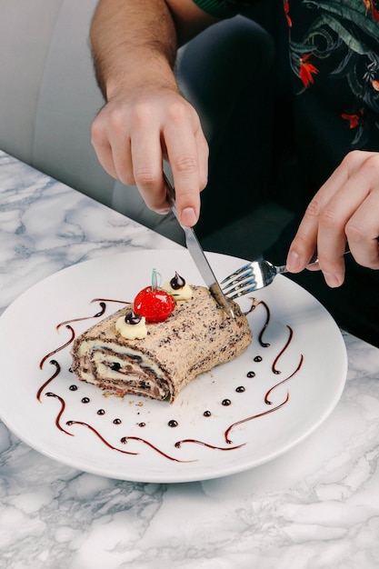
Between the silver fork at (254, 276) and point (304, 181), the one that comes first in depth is the silver fork at (254, 276).
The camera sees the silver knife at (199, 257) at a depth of 73 cm.
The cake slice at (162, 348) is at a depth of 70 cm.
